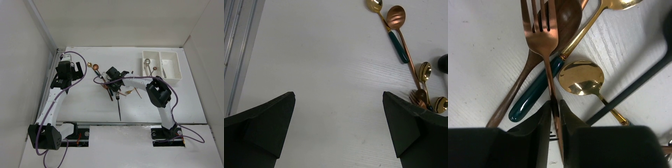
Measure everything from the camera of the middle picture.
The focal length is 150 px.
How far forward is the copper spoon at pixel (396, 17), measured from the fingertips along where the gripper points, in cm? Approx. 23.5 cm.
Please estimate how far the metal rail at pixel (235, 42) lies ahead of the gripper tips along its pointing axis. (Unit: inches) The metal rail at pixel (235, 42): 7.7 in.
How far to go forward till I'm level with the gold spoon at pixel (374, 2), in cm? About 26.1 cm.
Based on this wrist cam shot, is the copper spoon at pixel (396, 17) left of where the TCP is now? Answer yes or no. no
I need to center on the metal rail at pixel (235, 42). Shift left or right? My answer: left.
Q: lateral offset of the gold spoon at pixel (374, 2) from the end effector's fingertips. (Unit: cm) Approximately 7.7 cm to the right.
